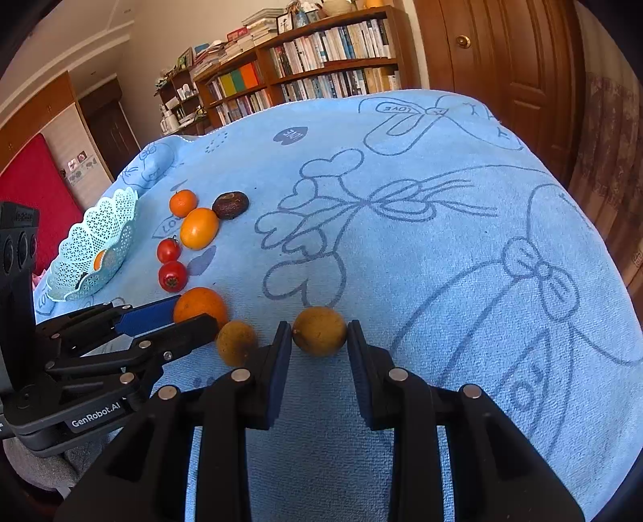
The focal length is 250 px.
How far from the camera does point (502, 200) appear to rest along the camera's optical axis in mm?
171

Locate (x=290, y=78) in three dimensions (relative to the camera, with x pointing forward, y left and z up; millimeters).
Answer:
(1086, 159, 1038)

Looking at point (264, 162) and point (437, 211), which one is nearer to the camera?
point (437, 211)

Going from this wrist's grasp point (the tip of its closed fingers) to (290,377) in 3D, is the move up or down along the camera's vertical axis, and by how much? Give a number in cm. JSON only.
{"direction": "down", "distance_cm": 2.6}

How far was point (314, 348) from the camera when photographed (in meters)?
0.114

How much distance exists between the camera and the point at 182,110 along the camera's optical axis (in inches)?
73.98

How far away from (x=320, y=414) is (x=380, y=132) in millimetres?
334

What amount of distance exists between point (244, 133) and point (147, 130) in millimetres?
4527

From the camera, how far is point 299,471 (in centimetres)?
8.8

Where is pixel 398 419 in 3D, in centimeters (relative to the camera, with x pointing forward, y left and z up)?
(6.3, -2.4, -4.8)

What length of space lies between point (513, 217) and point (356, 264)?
143mm

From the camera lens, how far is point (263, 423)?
2.52 inches

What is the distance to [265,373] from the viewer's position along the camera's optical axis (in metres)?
0.081

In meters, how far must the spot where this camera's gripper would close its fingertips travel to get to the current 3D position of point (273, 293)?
0.055

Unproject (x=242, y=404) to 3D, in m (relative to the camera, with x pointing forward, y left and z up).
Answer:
(0.067, 0.025, -0.045)

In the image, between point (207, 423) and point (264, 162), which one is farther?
point (264, 162)

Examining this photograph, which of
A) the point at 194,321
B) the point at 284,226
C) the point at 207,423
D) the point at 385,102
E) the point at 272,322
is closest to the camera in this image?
the point at 207,423

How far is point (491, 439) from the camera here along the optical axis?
44 mm

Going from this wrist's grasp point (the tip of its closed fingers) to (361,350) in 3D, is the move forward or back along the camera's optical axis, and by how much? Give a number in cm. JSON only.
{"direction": "back", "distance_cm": 3.4}

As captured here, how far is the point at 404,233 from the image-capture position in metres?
0.176

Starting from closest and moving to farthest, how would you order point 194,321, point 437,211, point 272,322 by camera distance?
1. point 194,321
2. point 272,322
3. point 437,211

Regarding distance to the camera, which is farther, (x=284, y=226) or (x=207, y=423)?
(x=284, y=226)

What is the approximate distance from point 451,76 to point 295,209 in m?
1.215

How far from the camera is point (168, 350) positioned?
10.4 cm

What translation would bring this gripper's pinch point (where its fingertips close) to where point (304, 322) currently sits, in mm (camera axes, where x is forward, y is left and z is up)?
(-12, 8, 9)

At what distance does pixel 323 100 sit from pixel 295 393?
1.716ft

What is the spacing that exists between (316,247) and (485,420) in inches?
6.27
